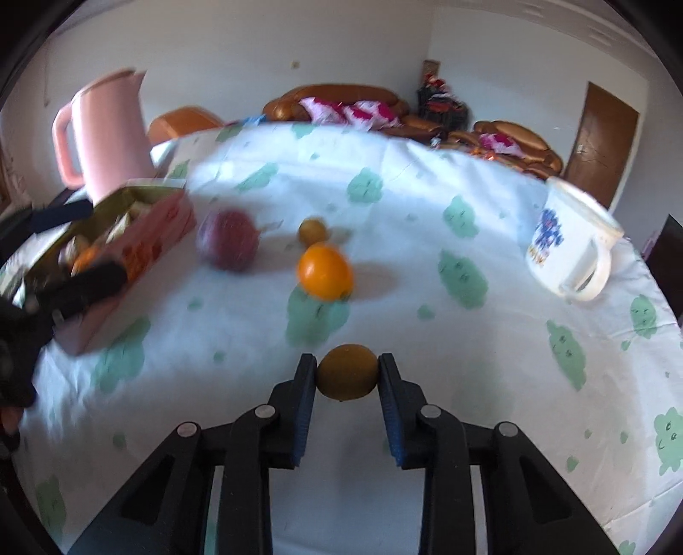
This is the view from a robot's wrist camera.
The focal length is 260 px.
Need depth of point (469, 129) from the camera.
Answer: 307 centimetres.
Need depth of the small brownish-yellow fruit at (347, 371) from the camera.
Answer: 10 centimetres.
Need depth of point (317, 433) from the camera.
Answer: 12 centimetres.
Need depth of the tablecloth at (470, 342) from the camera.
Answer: 16 centimetres.
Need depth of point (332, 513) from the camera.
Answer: 9 centimetres.
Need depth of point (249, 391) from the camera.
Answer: 13 centimetres.
